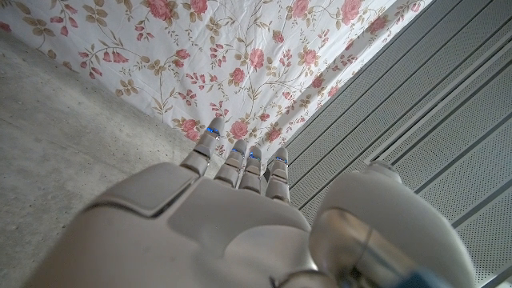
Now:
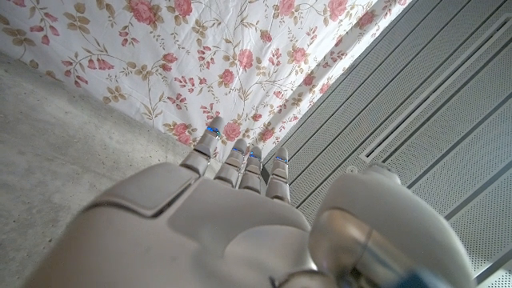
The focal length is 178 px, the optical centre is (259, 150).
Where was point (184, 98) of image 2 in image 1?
[194, 95]
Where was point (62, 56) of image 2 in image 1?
[79, 47]
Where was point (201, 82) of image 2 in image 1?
[211, 80]
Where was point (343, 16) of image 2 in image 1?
[355, 20]
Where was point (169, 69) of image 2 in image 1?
[181, 65]
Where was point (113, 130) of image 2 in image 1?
[123, 122]
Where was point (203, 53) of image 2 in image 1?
[215, 50]
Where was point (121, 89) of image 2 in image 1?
[133, 82]
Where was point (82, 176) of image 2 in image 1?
[93, 166]
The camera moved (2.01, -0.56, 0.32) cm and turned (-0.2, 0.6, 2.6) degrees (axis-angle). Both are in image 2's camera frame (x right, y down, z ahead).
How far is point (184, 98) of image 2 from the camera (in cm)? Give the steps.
Same point in image 1: (194, 95)
Lens distortion: small
Without the rotation = (194, 95) rotated by (0.2, -0.6, -2.6) degrees = (189, 97)
Disparity in x = 189 − 184 = 5 px, too small to triangulate
Estimated depth ≈ 64.7 cm
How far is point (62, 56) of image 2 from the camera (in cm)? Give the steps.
Same point in image 1: (79, 47)
Lens distortion: small, but non-square pixels can throw off triangulation
Estimated depth ≈ 47.2 cm
